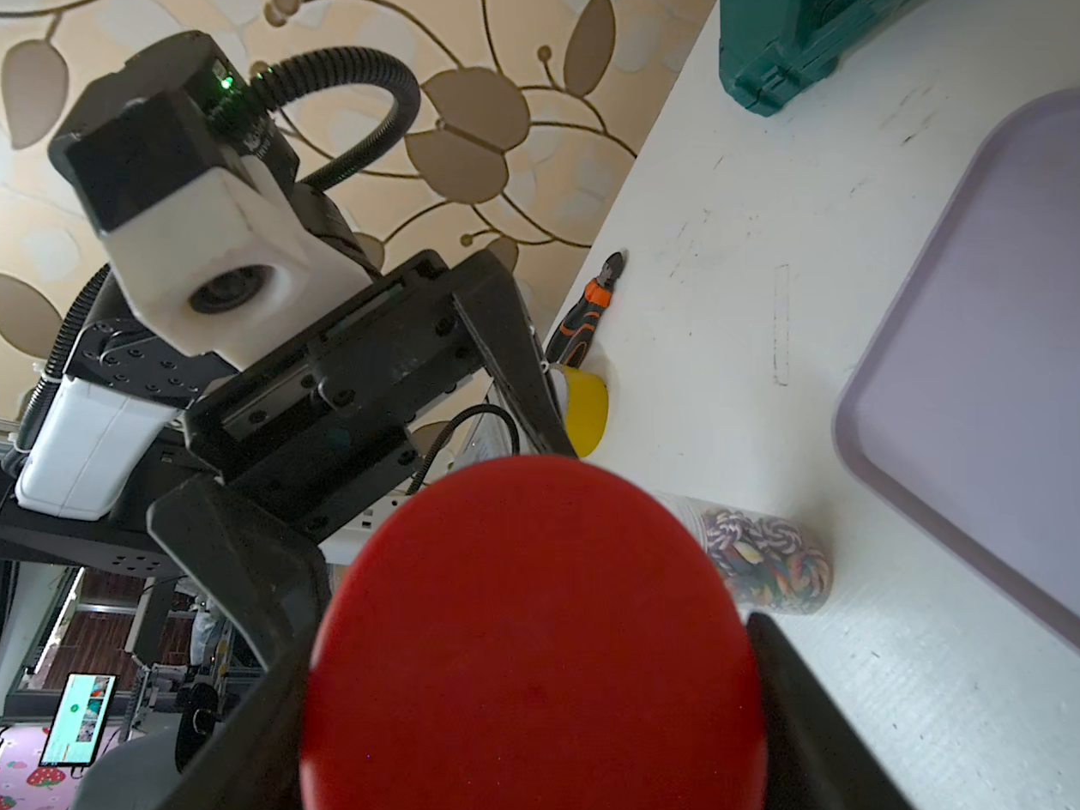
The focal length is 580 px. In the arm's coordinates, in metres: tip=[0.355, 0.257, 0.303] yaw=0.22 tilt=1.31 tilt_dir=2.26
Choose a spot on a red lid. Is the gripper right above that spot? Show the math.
Red lid: pixel (533, 655)
Going straight down, the gripper lands at: (517, 658)
Error right in the image ≈ 0.010 m
Error up in the image ≈ -0.001 m
Image right, in the arm's axes = (cos(yaw), sin(yaw)) = (cos(0.22), sin(0.22)) = (0.976, 0.218)
Image up, in the arm's axes = (-sin(yaw), cos(yaw)) = (-0.218, 0.976)
Move = error right × image right + error up × image up = 0.010 × (0.976, 0.218) + (-0.001) × (-0.218, 0.976) = (0.010, 0.001) m
Goal = tip + move = (0.355, 0.257) + (0.010, 0.001) = (0.365, 0.258) m
Length of the move = √(0.010² + 0.001²) = 0.010 m
Lined up (within 0.02 m)? 0.010 < 0.02, so yes
